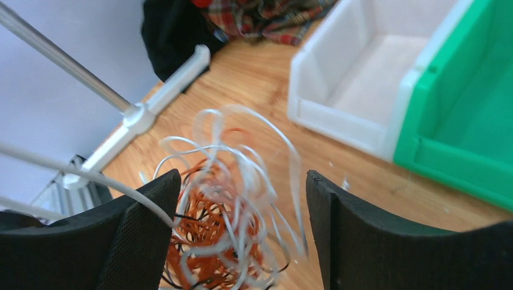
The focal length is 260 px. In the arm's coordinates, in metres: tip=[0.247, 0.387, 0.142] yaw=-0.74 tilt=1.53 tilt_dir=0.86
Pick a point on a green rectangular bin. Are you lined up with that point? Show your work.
Green rectangular bin: at (478, 45)
Going straight down, the gripper lands at: (313, 241)
Offset right in the picture ≈ 0.175 m
Offset up in the picture ≈ 0.123 m
Picture right, in the arm's axes = (cos(yaw), sin(yaw)) = (cos(-0.74), sin(-0.74)) = (0.738, -0.674)
Picture up, in the arm's axes = (-sin(yaw), cos(yaw)) = (0.674, 0.738)
Move = offset right × picture right + offset up × picture up = 0.175 × (0.738, -0.674) + 0.123 × (0.674, 0.738) = (0.212, -0.027) m
Goal = tip + move = (0.247, 0.387) + (0.212, -0.027) = (0.459, 0.360) m
Distance to move = √(0.212² + (-0.027)²) = 0.214 m
Lined up (within 0.02 m)? 0.214 ≥ 0.02, so no
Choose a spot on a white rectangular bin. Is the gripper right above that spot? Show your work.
White rectangular bin: at (374, 43)
Going straight down, the gripper lands at: (313, 241)
Offset right in the picture ≈ 0.116 m
Offset up in the picture ≈ 0.226 m
Picture right, in the arm's axes = (cos(yaw), sin(yaw)) = (cos(-0.74), sin(-0.74)) = (0.738, -0.674)
Picture up, in the arm's axes = (-sin(yaw), cos(yaw)) = (0.674, 0.738)
Move = offset right × picture right + offset up × picture up = 0.116 × (0.738, -0.674) + 0.226 × (0.674, 0.738) = (0.238, 0.089) m
Goal = tip + move = (0.247, 0.387) + (0.238, 0.089) = (0.485, 0.476) m
Distance to move = √(0.238² + 0.089²) = 0.254 m
Lined up (within 0.02 m)? 0.254 ≥ 0.02, so no
